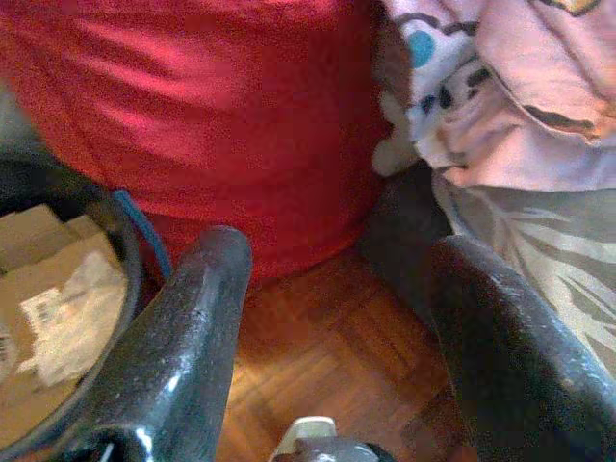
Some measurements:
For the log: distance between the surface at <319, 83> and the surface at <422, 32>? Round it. roughly 12 centimetres
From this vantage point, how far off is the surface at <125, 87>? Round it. roughly 27 centimetres
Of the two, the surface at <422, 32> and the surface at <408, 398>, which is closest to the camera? the surface at <422, 32>
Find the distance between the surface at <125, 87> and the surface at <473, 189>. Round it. roughly 32 centimetres
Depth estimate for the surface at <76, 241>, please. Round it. roughly 46 centimetres
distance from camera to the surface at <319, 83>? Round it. roughly 38 centimetres
